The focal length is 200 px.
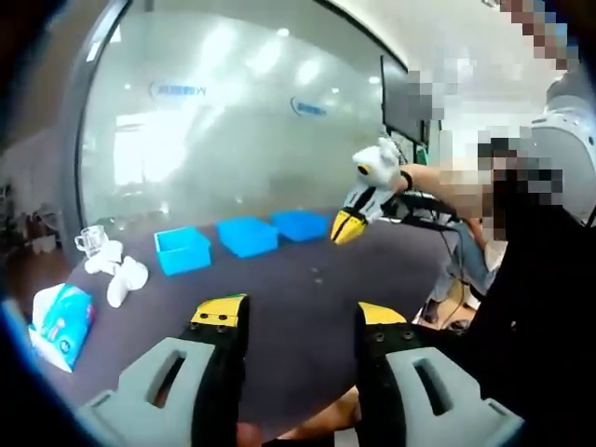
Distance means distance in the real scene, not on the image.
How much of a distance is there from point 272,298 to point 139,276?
266 millimetres

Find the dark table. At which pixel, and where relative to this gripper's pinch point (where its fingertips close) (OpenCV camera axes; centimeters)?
(279, 289), offset (-4.0, 7.5, 21.0)

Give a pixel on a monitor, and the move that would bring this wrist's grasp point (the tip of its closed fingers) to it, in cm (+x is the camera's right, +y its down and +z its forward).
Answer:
[402,98], offset (51.5, -67.2, 66.0)

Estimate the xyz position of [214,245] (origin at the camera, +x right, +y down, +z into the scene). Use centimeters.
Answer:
(-26.7, 8.0, 54.7)

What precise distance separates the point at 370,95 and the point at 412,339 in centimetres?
147.4

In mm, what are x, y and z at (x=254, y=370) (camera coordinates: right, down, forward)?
(-53, 165, 163)

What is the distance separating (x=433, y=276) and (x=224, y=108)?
33.95 inches

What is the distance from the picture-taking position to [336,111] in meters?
0.986

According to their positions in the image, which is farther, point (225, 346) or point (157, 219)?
point (157, 219)

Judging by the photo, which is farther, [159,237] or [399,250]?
[399,250]

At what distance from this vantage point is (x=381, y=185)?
0.331 metres

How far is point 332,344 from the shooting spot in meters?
0.206

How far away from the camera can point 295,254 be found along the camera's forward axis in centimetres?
49.1

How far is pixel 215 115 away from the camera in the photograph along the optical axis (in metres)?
0.631

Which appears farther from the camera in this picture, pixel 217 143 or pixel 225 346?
pixel 217 143

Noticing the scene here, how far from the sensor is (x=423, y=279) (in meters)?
0.334

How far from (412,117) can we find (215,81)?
99.8 cm

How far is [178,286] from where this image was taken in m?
0.313

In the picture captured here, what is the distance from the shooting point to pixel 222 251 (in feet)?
1.644

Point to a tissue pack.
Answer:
[60,317]
